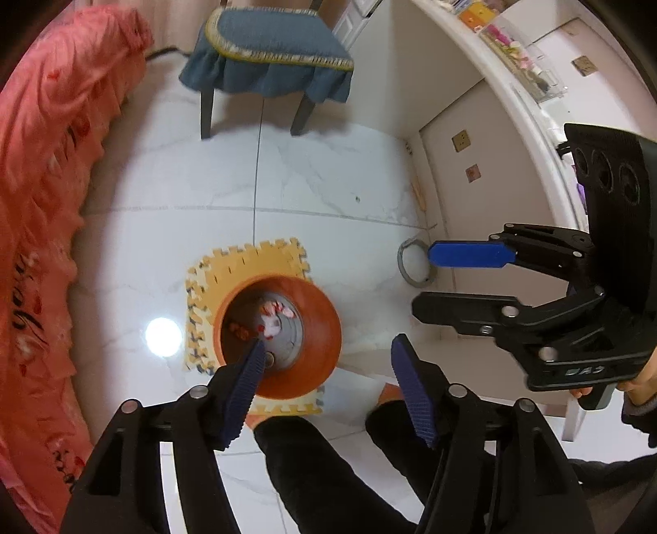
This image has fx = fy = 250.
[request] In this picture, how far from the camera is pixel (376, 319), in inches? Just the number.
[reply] 34.1
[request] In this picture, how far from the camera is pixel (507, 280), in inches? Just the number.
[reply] 28.0
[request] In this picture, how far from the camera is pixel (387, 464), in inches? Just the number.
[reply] 31.1
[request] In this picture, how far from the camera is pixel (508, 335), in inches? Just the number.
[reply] 3.3
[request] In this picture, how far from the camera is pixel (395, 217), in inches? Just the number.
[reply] 38.8
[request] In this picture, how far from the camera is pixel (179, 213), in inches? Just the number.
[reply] 26.3
